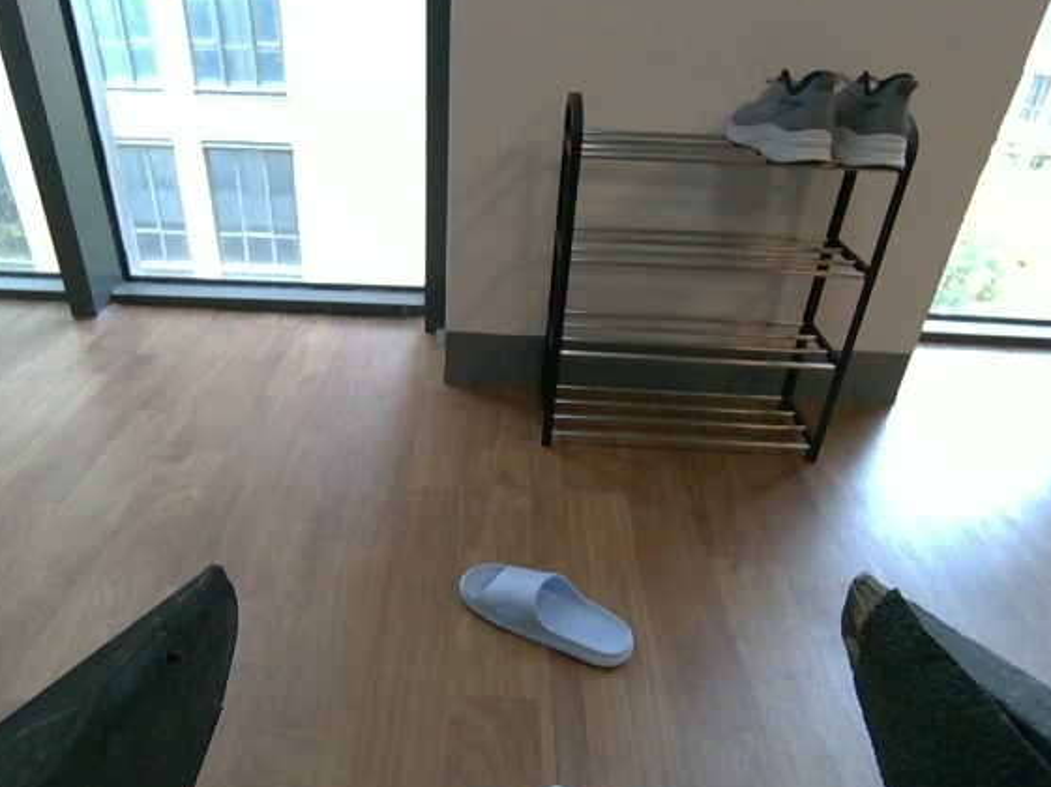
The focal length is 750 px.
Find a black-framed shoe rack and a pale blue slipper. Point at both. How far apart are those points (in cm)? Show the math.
Black-framed shoe rack: pixel (769, 345), depth ~ 129.2 cm
Pale blue slipper: pixel (534, 604), depth ~ 82.3 cm
Offset across the image ~ 56.4 cm
Depth offset = 129.2 - 82.3 = 46.9 cm
Distance = sqrt(offset across the image**2 + depth offset**2) = sqrt(56.4**2 + 46.9**2) = 73.4 cm
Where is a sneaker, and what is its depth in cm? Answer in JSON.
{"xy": [785, 124], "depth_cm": 98.4}
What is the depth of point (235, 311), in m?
1.634
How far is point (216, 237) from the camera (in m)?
1.807
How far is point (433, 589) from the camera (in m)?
0.912
